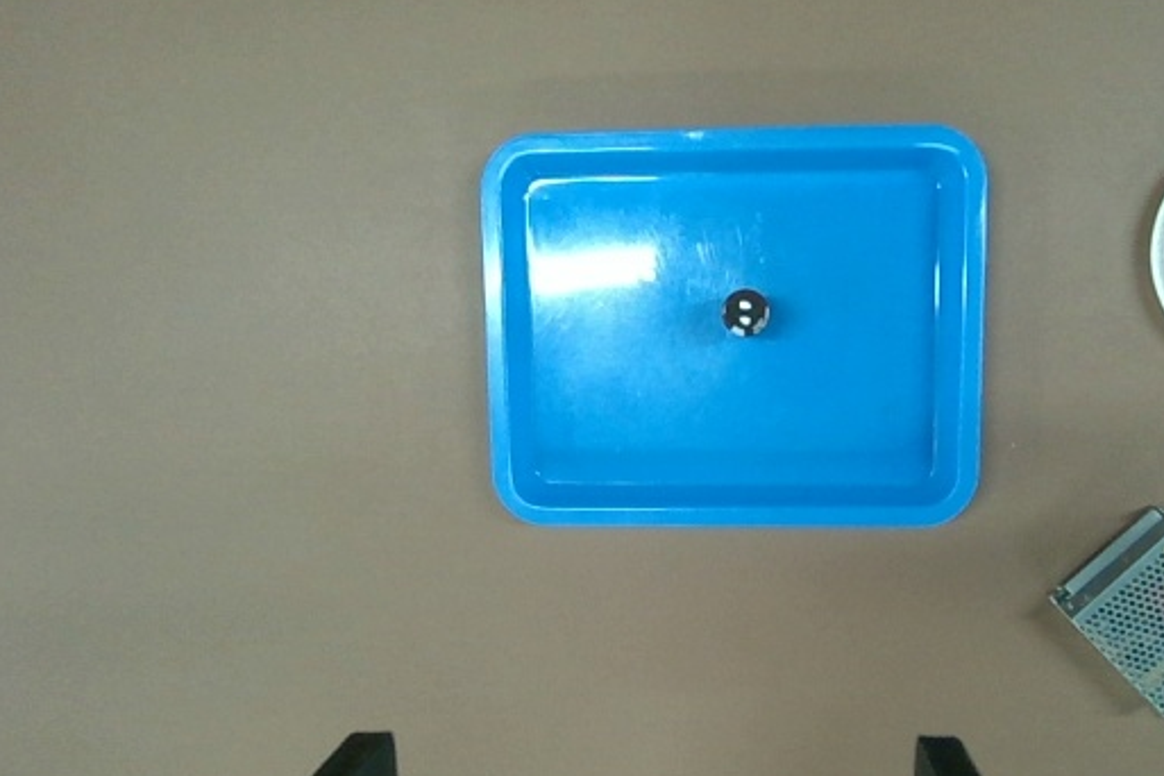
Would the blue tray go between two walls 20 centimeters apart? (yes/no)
No.
